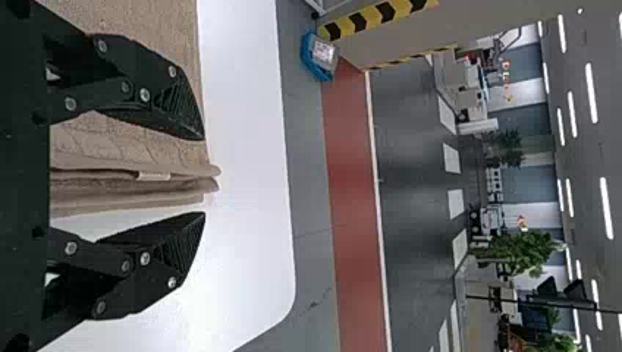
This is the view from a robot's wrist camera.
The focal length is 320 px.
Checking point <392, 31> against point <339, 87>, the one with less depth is point <392, 31>.
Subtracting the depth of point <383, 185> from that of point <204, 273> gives -9.4 ft.
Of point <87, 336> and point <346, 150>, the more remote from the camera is point <346, 150>.
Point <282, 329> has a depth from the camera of 5.5 ft.
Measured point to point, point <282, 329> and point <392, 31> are 6.5 ft apart.
